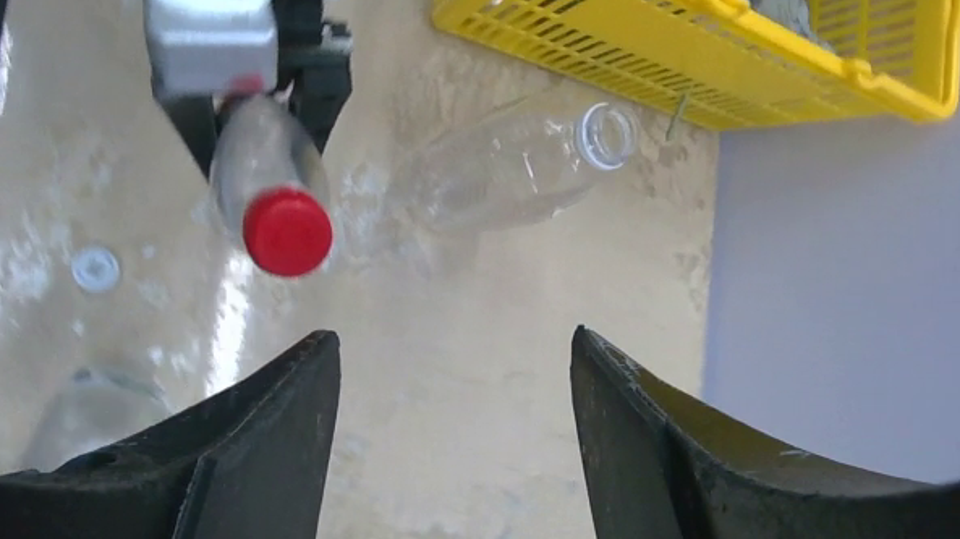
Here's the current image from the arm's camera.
To centre the red cap at (287,225) in the photo, should the red cap at (287,225) be slid left or right, as seen from the camera?
Answer:
right
Suppose the bottle at (531,159) and the red cap at (287,225) trade spots. Would the bottle at (531,159) then be the one farther left in the image?
Answer:
yes
If I rotate the picture 270 degrees clockwise, is the gripper below or above the bottle at (531,159)?
Answer:
below
